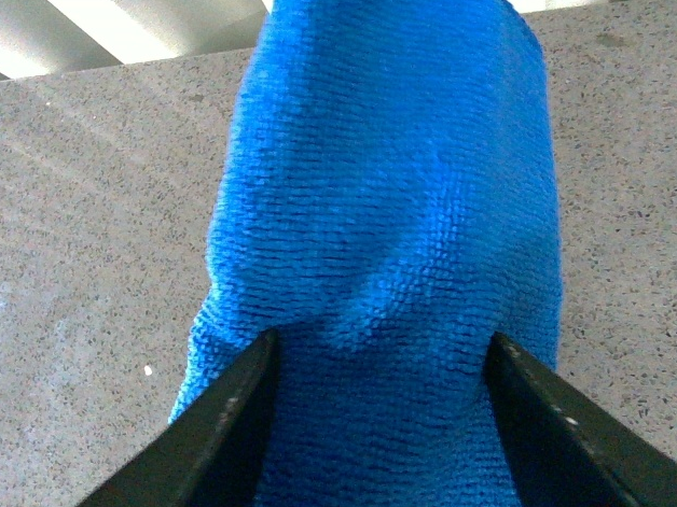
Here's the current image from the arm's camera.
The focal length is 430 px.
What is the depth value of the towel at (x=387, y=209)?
Approx. 10.1 cm
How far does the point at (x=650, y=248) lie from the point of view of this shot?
Approx. 21.3 cm
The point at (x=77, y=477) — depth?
Approx. 27.1 cm
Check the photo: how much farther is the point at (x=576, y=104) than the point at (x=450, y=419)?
Approx. 15.4 cm
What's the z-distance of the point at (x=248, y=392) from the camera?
Approx. 7.5 cm
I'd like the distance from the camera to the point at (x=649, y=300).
Approx. 20.6 cm
